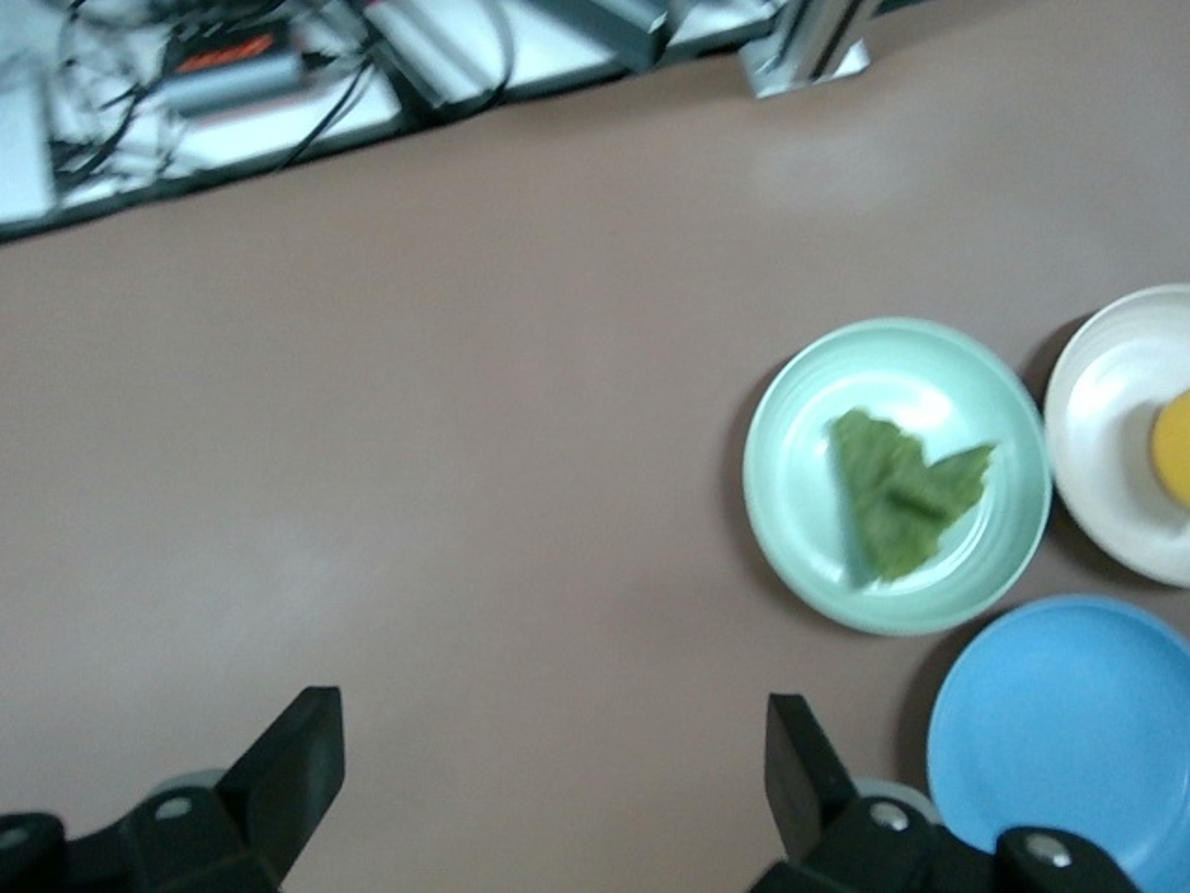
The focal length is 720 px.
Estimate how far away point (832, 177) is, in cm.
50.7
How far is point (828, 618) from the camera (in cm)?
47.4
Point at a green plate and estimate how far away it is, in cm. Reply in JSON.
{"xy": [915, 373], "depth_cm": 48.7}
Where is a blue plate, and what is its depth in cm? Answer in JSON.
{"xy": [1060, 726], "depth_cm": 46.3}
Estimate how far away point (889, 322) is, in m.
0.47
